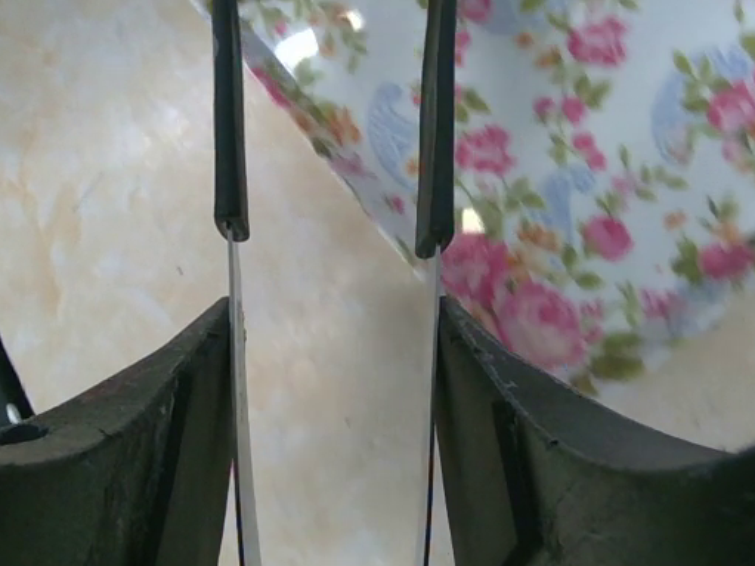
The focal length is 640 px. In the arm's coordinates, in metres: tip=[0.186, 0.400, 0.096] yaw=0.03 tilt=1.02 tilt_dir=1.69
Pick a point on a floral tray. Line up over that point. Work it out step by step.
Floral tray: pixel (717, 58)
Where the gripper would land: (375, 315)
Gap right in the image ≈ 0.117 m
Gap up in the image ≈ 0.086 m
Image right, in the arm's axes = (cos(yaw), sin(yaw)) = (cos(0.03), sin(0.03)) = (1.000, 0.030)
Image up, in the arm's axes = (-sin(yaw), cos(yaw)) = (-0.030, 1.000)
Move = gap right · image right + gap up · image up = 0.117 · (1.000, 0.030) + 0.086 · (-0.030, 1.000) = (0.114, 0.090) m
Target = tip + move = (0.186, 0.400) + (0.114, 0.090) = (0.300, 0.490) m
Length of the move = √(0.114² + 0.090²) = 0.145 m
Lined up before the move (within 0.02 m)? 0.145 ≥ 0.02, so no
